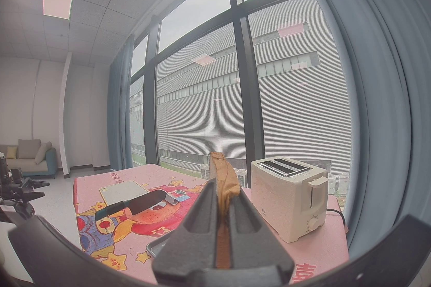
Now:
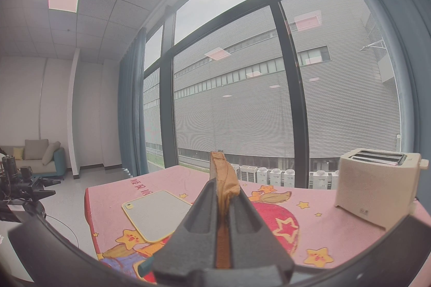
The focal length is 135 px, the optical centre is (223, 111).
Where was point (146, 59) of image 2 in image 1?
[133, 65]
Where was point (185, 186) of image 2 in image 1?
[149, 178]
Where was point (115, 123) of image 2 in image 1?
[104, 125]
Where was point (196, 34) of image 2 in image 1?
[175, 46]
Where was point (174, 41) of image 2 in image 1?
[158, 50]
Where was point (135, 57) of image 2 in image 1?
[123, 63]
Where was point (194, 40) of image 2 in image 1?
[174, 51]
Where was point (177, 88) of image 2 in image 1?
[160, 94]
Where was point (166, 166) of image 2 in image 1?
[145, 164]
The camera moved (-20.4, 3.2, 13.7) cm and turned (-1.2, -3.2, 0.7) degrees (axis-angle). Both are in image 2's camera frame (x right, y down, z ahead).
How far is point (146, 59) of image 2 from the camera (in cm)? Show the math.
In image 1: (133, 65)
Lens distortion: too large to triangulate
Estimated depth ≈ 214.7 cm
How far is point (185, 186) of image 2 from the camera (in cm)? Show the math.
In image 1: (149, 178)
Lens distortion: too large to triangulate
Estimated depth ≈ 55.6 cm
